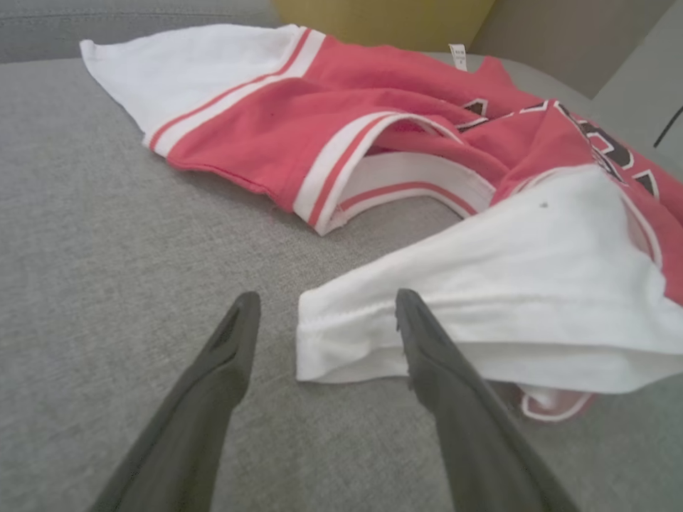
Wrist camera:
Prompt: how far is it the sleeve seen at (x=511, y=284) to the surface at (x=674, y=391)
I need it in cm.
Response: I'd say 14 cm.

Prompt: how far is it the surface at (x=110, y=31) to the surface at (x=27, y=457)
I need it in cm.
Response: I'd say 39 cm.

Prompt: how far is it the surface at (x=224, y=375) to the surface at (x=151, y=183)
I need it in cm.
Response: I'd say 10 cm.

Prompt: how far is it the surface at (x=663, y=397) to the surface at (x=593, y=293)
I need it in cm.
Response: I'd say 11 cm.

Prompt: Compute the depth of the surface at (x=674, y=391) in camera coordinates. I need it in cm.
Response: Roughly 16 cm.

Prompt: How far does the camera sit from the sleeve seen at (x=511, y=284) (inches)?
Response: About 4 in from the camera.

